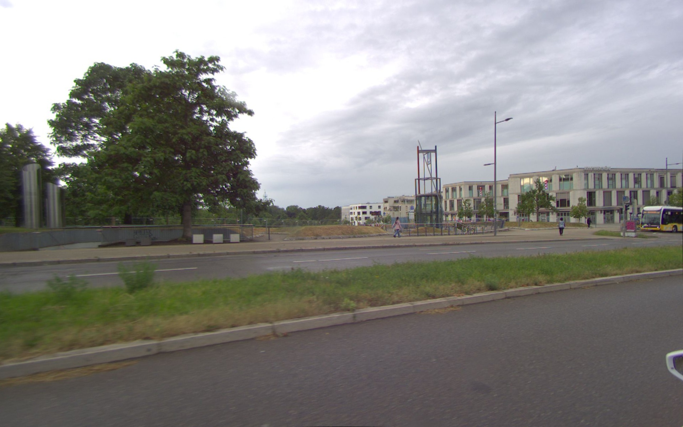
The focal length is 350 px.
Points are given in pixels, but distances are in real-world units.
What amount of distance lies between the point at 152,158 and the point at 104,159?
8.06 feet

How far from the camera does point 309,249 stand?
47.8 ft

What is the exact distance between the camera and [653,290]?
7103 mm

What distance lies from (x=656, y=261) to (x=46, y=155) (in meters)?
43.2

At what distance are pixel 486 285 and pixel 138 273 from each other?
20.3 feet

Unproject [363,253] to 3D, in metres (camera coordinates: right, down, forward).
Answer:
(0.73, 1.38, 13.43)

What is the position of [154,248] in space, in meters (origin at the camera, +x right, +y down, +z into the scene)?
(-7.18, 1.20, 13.30)

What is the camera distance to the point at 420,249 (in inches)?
595

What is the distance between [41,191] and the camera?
103ft

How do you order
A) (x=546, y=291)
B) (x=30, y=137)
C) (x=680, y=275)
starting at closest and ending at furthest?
(x=546, y=291) < (x=680, y=275) < (x=30, y=137)

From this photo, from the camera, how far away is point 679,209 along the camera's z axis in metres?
47.3

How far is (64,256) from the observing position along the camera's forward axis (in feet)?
36.5

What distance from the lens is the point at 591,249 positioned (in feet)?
42.8

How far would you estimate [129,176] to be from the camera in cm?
1737

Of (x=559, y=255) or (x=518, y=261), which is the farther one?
(x=559, y=255)

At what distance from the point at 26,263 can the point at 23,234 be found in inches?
490

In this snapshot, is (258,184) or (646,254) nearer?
(646,254)

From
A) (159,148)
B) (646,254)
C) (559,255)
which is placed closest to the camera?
(559,255)

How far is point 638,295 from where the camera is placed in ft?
21.8

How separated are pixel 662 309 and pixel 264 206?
2039cm

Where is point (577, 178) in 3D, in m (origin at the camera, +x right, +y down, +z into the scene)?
(53.16, -8.14, 79.83)

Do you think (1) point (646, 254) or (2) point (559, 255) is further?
(1) point (646, 254)

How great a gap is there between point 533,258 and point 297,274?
6712 mm
